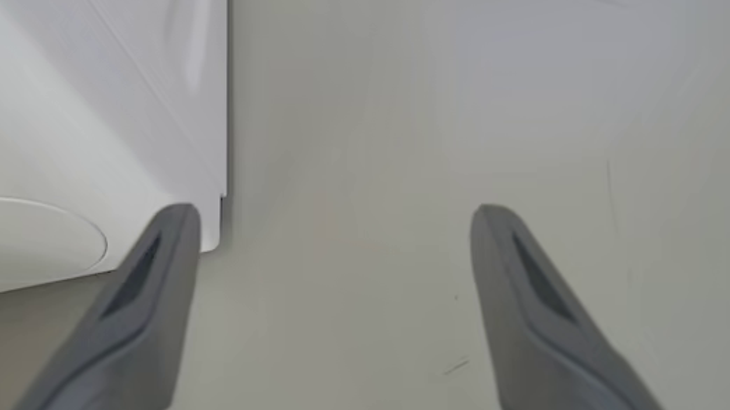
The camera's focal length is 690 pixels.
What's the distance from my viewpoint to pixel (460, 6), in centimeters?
48.9 cm.
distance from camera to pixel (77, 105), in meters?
0.283 m.
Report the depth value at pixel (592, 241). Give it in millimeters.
392 mm.
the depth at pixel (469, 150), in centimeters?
43.4 cm.
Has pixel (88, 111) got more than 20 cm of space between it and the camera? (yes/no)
Yes.
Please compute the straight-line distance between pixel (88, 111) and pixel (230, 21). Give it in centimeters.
26.9 cm.
